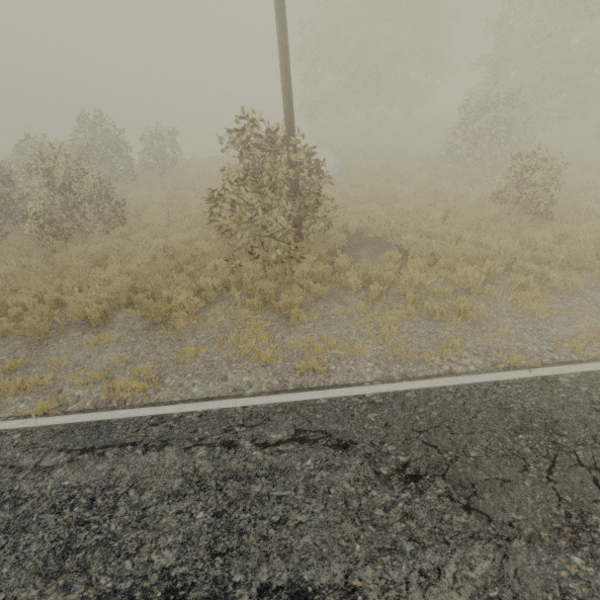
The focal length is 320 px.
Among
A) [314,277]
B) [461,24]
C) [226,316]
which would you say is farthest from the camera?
[461,24]

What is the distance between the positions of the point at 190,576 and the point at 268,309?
489 centimetres

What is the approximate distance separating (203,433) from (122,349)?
3095 mm

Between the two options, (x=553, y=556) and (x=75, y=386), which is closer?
(x=553, y=556)

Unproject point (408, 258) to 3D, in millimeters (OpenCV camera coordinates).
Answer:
(3107, -1180, 9243)

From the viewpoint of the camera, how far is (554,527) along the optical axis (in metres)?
3.21

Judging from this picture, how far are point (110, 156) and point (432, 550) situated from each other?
2025cm

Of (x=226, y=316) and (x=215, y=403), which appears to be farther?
(x=226, y=316)

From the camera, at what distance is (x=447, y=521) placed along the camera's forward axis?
3.34m

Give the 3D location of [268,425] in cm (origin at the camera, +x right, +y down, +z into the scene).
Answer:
(-44, 178, 457)

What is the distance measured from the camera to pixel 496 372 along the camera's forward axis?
5.07 m

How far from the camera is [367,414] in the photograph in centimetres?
459

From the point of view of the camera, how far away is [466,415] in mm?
4426

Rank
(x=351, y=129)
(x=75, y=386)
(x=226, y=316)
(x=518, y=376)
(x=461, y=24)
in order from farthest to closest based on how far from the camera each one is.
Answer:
1. (x=461, y=24)
2. (x=351, y=129)
3. (x=226, y=316)
4. (x=75, y=386)
5. (x=518, y=376)

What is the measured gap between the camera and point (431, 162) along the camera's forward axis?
56.0ft

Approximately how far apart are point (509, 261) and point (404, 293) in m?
3.04

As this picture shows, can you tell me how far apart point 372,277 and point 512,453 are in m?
4.51

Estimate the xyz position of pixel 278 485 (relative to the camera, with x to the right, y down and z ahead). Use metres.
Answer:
(-0.25, 2.21, 3.82)

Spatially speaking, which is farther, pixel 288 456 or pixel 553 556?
pixel 288 456

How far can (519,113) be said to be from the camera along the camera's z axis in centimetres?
1649

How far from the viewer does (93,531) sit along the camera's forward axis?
3561mm
